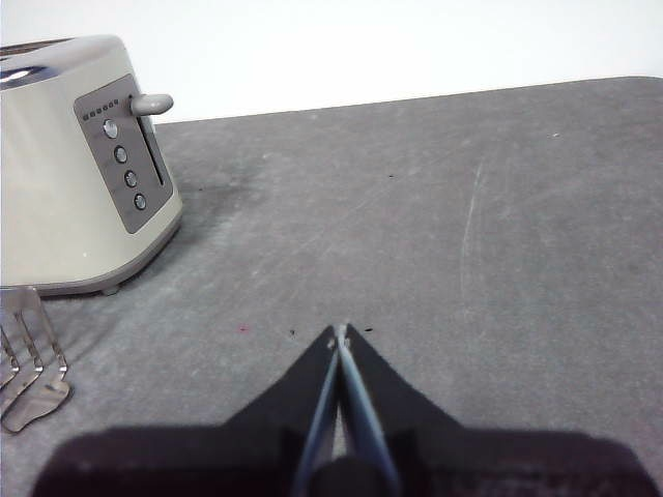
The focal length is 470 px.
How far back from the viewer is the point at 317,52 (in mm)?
722

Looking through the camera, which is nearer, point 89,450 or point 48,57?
point 89,450

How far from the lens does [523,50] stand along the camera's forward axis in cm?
68.1

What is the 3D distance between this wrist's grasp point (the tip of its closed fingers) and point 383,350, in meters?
0.178

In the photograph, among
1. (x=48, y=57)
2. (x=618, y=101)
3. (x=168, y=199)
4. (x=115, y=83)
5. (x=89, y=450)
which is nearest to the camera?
(x=89, y=450)

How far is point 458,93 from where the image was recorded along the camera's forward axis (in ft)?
2.390

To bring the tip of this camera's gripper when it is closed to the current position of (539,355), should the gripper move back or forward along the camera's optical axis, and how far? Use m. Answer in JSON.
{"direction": "forward", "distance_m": 0.151}

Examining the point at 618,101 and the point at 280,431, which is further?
the point at 618,101

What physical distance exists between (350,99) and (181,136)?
0.275 metres

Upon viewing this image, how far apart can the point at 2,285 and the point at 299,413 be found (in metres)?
0.396

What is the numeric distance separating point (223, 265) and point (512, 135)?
0.375m

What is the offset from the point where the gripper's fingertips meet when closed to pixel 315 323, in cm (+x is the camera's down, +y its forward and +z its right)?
(2.4, 20.2, -1.8)

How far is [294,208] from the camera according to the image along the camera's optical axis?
478 millimetres

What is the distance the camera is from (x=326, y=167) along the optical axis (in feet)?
1.837

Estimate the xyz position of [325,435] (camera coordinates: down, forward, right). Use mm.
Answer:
(41, 101, -3)

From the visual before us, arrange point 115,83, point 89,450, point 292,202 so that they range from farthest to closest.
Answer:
point 292,202, point 115,83, point 89,450

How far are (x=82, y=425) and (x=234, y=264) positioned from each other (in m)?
0.167

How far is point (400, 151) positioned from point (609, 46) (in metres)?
0.366

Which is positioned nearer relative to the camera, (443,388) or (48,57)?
(443,388)

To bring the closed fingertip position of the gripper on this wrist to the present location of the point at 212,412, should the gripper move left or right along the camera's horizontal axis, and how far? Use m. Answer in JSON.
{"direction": "left", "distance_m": 0.075}

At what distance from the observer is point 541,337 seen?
0.936 ft

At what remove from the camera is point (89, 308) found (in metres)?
0.378

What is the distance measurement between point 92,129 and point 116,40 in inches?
3.38

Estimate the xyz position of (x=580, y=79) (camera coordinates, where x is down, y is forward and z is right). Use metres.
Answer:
(-0.247, 0.691, 0.354)

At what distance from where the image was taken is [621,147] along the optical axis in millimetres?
487

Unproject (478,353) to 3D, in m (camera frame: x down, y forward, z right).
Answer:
(0.064, 0.281, 0.083)

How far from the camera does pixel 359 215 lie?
17.55 inches
